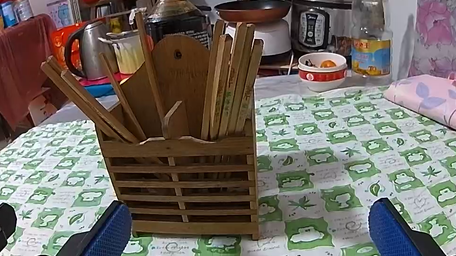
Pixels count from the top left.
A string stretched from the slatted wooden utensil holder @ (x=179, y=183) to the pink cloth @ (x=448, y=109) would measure 17.5 in.
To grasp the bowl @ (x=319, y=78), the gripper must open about 4.5 in.
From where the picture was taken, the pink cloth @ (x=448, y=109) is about 16.6 in away.
